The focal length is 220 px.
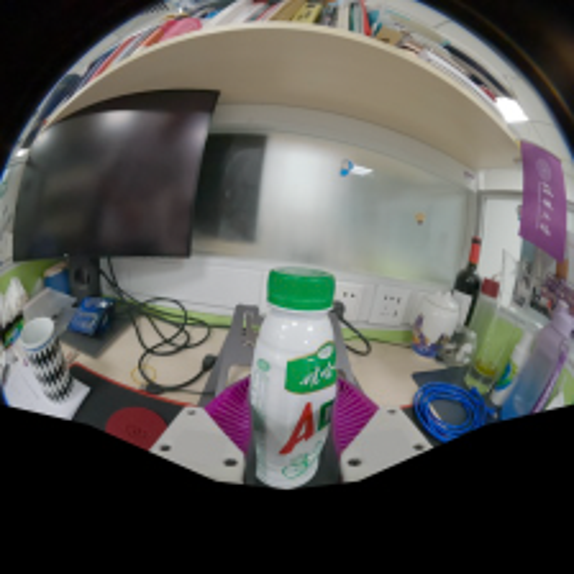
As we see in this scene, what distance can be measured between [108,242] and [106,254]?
0.03m

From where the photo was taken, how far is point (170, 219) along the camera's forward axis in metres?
0.33

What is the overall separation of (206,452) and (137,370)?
1.011 feet

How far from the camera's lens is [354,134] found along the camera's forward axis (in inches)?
14.15

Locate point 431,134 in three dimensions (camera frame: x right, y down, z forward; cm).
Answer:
(29.3, -30.9, 29.8)

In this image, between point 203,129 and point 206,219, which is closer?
point 203,129

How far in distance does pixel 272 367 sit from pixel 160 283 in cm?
41.9

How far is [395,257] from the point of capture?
44.4cm

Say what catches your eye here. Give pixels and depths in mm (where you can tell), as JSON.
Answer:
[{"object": "cluttered white worktop", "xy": [193, 360], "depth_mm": 342}, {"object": "long white shelf", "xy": [308, 65]}, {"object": "capped plastic bottle", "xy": [295, 380], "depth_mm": 96}, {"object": "large dark flat monitor", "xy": [124, 175], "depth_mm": 268}]

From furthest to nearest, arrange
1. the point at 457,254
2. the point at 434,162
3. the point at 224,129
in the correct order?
1. the point at 457,254
2. the point at 434,162
3. the point at 224,129

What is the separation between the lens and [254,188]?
39.1 centimetres

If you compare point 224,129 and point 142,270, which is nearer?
point 224,129

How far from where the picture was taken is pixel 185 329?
1.407 feet

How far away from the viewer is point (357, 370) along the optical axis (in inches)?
14.55

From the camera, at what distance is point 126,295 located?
1.328 ft

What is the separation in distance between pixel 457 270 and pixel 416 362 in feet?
0.89

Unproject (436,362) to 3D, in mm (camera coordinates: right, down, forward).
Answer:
(327, 169, 390)

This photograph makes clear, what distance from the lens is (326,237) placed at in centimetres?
42.8
